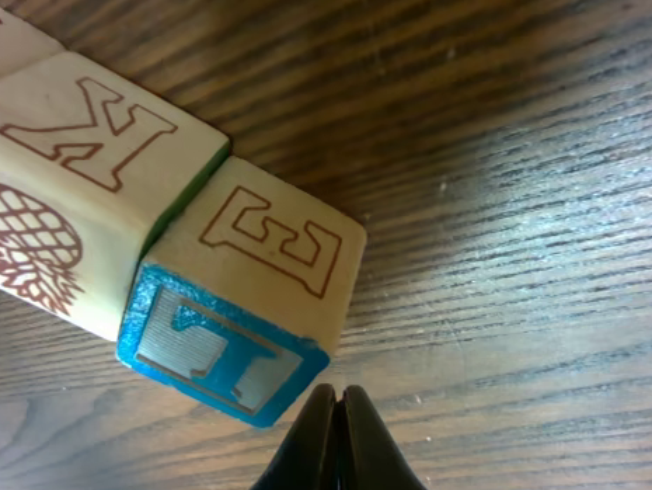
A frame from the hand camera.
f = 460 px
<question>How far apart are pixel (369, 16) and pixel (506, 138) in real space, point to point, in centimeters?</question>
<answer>~2.8cm</answer>
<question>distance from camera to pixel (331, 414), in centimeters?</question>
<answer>Around 7.8cm.</answer>
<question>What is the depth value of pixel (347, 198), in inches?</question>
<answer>Looks like 3.4in.</answer>
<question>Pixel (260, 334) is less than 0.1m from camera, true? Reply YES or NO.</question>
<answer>YES</answer>
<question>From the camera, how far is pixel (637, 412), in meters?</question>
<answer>It's 0.102m away.</answer>
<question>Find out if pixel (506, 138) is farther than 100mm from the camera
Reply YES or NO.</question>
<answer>NO</answer>
